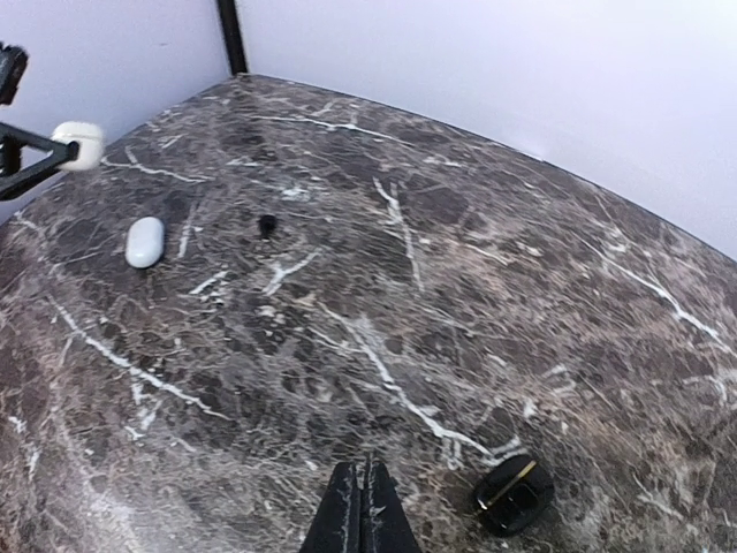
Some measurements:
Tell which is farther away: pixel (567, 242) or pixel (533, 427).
pixel (567, 242)
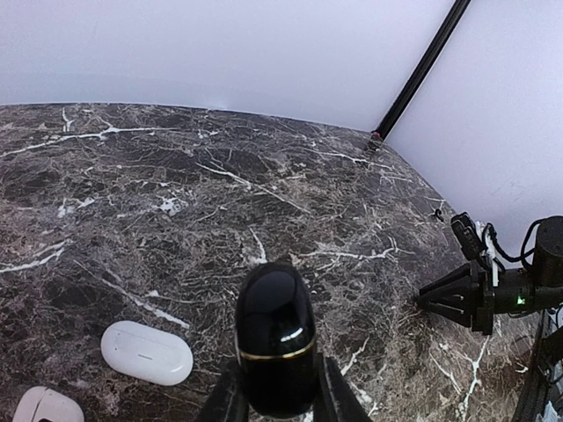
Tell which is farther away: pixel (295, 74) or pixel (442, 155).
pixel (442, 155)
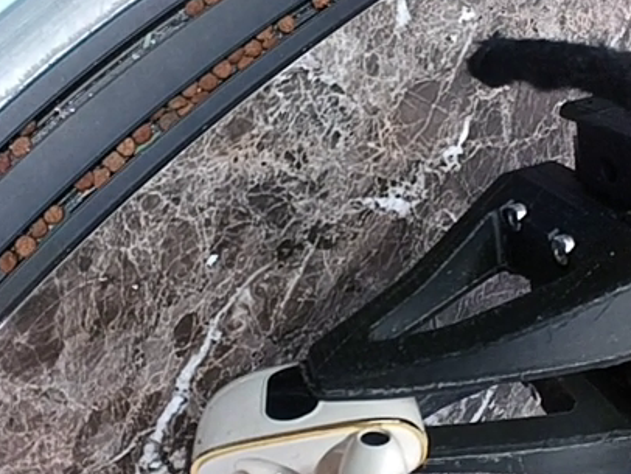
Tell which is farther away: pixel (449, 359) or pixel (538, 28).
pixel (538, 28)
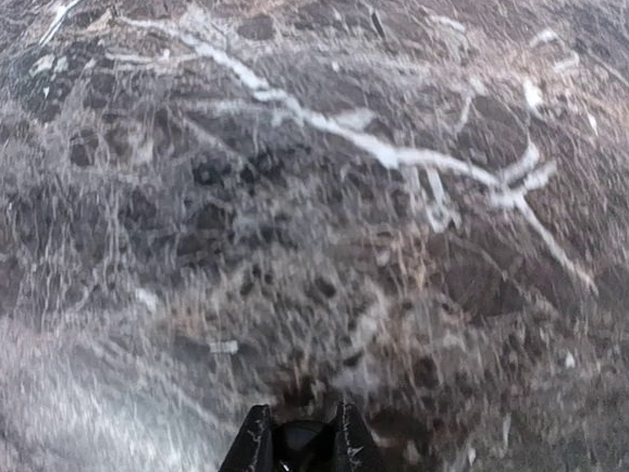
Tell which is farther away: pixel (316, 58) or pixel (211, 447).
pixel (316, 58)
